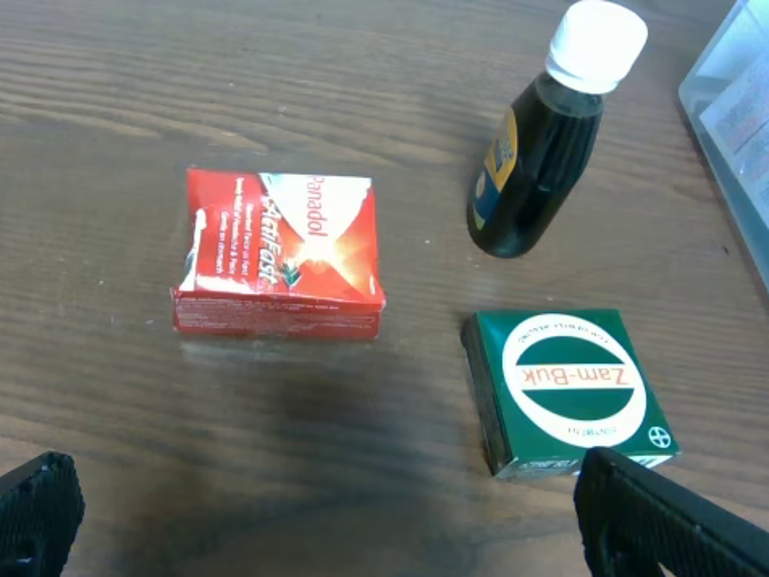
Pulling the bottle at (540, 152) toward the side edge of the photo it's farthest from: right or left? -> left
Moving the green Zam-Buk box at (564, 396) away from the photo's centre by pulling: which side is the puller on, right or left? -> right
